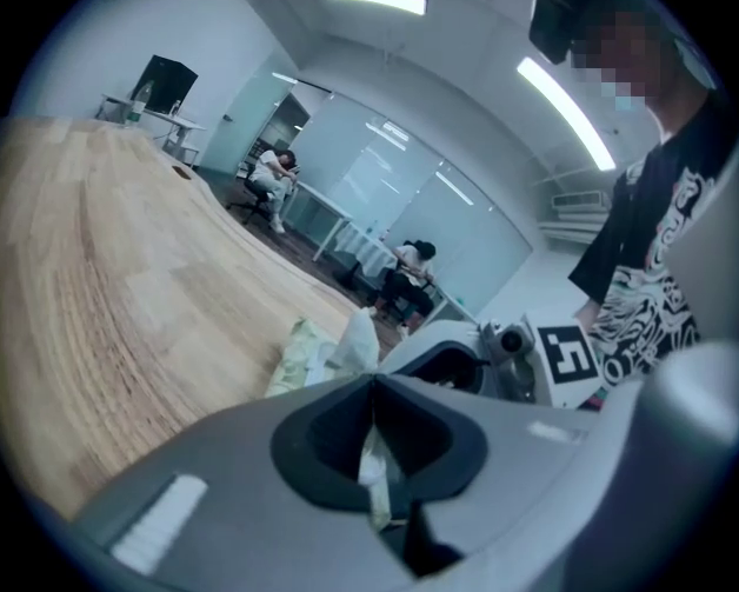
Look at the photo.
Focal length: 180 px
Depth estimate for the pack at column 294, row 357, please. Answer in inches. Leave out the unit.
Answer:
5
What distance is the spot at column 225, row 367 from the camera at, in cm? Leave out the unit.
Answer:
13
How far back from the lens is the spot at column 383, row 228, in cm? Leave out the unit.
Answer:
271
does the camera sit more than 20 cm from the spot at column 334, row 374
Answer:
no
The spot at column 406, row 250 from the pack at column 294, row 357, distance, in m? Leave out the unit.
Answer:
2.54
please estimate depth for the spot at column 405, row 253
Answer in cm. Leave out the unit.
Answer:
248
